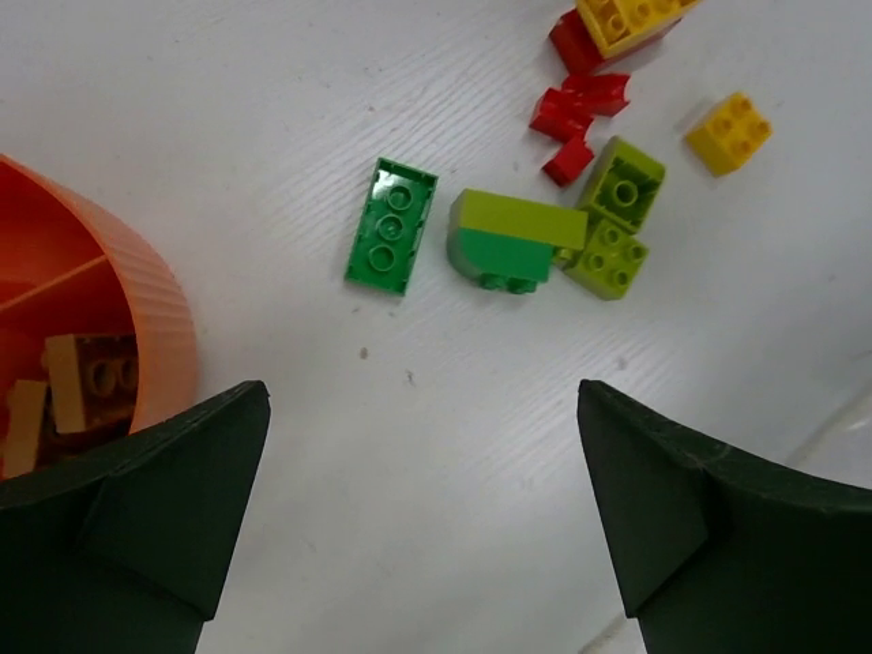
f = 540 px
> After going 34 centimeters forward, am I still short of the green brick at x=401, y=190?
No.
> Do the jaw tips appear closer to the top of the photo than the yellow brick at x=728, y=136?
No.
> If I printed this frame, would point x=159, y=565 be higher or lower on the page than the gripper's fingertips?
Lower.
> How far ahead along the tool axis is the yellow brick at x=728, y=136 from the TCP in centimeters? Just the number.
18.6
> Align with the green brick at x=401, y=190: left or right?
left
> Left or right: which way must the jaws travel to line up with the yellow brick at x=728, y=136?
right
